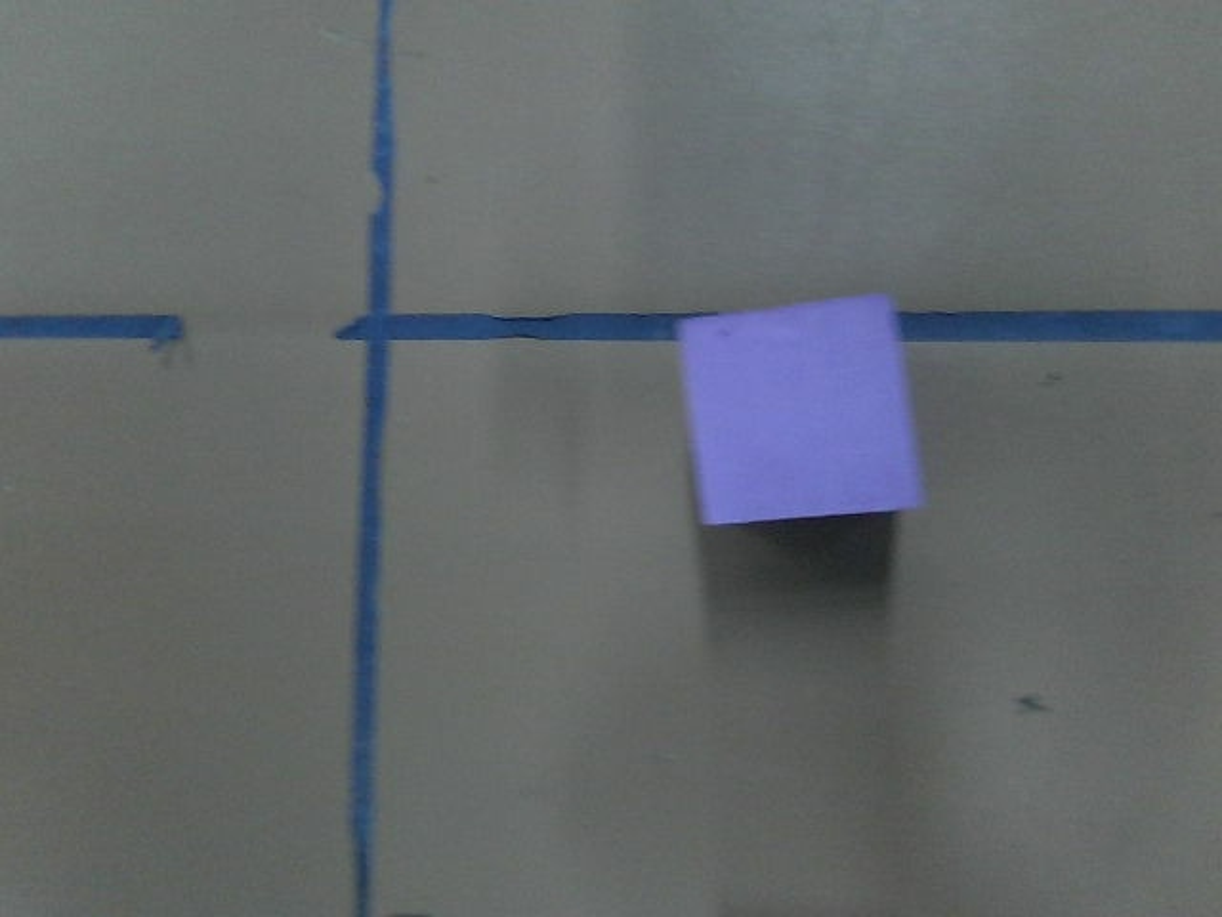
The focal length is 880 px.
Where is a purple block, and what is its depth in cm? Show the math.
Pixel: (799, 415)
Endpoints: (689, 428), (907, 399)
Span in pixels = √((907 - 689)² + (428 - 399)²) = 220 px
True span ≈ 6.0 cm
Distance = focal length × true span / span in pixels = 880 × 6.0 / 220 = 24.0 cm
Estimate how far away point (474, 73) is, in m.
0.335
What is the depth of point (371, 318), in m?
0.341
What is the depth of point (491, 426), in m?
0.329
